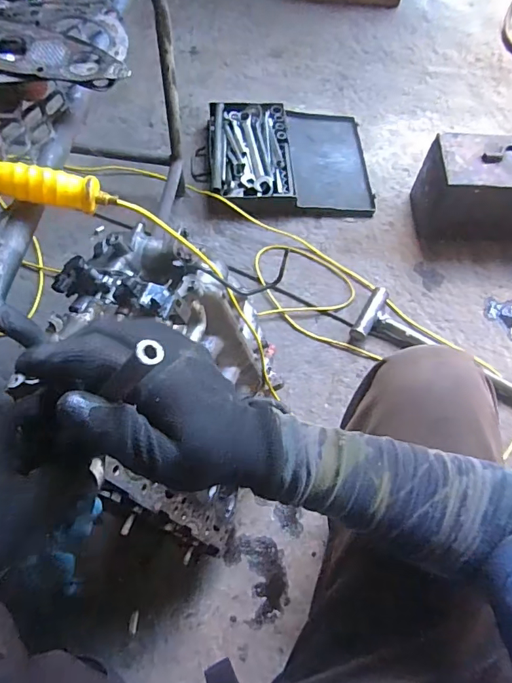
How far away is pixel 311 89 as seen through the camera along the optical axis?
1371 mm

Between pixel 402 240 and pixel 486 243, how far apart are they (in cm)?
18.8

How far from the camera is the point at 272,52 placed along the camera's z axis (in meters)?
1.40

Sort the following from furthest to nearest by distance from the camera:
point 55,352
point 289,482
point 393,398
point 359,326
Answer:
point 359,326 > point 393,398 > point 289,482 > point 55,352

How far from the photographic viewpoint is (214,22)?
4.628 ft

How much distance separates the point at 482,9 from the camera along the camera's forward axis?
1.64m

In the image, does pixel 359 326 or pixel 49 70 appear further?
pixel 359 326

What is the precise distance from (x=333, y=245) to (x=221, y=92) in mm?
613

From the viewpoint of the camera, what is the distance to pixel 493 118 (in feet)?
4.43

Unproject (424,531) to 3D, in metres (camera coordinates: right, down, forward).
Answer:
(0.115, 0.131, 0.308)

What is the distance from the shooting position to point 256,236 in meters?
1.09

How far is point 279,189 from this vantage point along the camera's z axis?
1115 millimetres

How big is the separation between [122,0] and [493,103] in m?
1.17

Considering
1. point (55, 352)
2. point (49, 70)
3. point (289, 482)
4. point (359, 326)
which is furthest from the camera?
point (359, 326)

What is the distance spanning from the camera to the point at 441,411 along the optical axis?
40.8 centimetres

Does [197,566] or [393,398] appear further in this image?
[197,566]

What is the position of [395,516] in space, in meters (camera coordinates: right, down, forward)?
(0.096, 0.121, 0.311)

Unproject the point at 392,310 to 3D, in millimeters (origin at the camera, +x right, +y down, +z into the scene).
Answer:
(302, -65, 1018)

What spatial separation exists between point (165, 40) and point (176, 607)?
95.3cm

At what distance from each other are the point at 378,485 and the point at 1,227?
16.74 inches

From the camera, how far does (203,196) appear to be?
3.720ft

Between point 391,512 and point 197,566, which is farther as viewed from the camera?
point 197,566

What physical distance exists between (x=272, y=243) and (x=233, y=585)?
718mm
